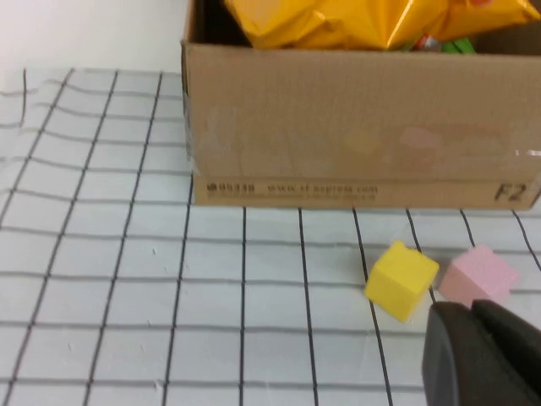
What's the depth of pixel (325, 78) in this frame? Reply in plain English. Roughly 14.1 inches.
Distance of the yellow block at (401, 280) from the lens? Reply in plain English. About 14.4 inches.
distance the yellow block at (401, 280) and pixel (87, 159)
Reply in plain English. Somewhere around 12.3 inches.
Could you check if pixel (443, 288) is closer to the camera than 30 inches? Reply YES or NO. YES
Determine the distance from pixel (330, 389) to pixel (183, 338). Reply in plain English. Roughly 4.2 inches.
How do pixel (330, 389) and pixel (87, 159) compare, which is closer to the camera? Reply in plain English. Looks like pixel (330, 389).
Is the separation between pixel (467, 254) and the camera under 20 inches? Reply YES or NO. YES
